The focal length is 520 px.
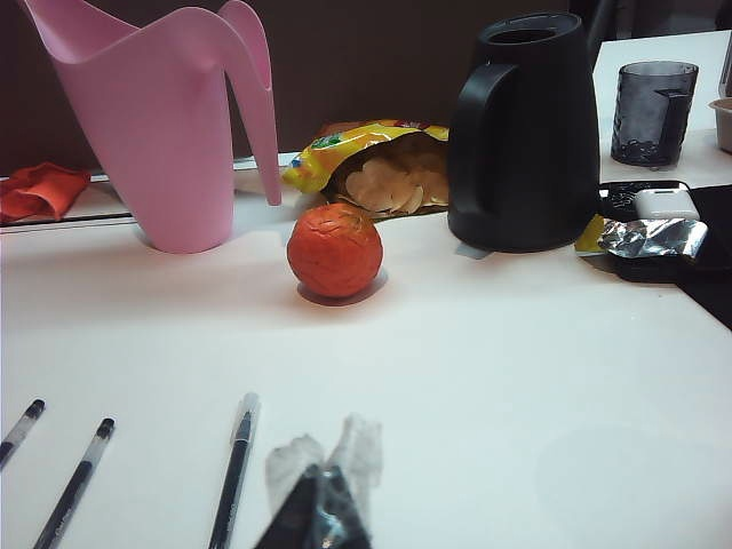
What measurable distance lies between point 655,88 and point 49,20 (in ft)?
1.903

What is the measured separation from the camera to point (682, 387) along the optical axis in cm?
30.0

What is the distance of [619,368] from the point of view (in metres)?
0.316

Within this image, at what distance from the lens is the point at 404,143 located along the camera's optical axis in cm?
55.2

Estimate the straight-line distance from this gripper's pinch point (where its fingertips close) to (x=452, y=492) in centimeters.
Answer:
18.1

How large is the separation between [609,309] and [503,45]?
0.677 ft

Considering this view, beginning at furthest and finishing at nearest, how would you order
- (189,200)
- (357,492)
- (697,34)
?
(697,34)
(189,200)
(357,492)

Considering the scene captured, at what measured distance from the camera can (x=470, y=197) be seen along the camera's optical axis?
40.6 cm

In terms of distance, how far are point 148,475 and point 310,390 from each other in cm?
10.0

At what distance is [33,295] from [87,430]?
0.696ft

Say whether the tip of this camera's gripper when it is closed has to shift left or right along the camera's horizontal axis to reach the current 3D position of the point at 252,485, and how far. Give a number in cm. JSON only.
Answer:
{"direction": "left", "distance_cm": 5.3}

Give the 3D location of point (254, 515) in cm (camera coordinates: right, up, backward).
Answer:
(-5.8, -11.8, -25.5)

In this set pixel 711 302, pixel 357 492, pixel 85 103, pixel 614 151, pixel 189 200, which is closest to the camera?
pixel 357 492

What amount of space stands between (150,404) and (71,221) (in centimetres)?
38.1

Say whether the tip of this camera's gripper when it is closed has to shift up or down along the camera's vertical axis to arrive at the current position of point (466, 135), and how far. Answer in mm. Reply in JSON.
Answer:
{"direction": "up", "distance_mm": 138}

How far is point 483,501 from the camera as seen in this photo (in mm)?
250

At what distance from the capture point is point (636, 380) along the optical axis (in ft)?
1.009

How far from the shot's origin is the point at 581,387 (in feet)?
1.008

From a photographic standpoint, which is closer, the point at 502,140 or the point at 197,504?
the point at 197,504

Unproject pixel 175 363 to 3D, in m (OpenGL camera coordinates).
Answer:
(-0.137, -0.063, -0.364)

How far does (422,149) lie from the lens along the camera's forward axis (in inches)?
21.72

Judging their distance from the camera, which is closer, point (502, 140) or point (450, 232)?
point (502, 140)

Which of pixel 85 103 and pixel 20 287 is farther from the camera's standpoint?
pixel 20 287

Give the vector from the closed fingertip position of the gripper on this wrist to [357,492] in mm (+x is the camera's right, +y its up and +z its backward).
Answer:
(1, -73, -165)

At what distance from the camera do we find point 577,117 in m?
0.406

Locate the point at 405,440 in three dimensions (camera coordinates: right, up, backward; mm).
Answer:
(18, -92, -285)

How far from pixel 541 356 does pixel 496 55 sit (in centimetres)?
22.5
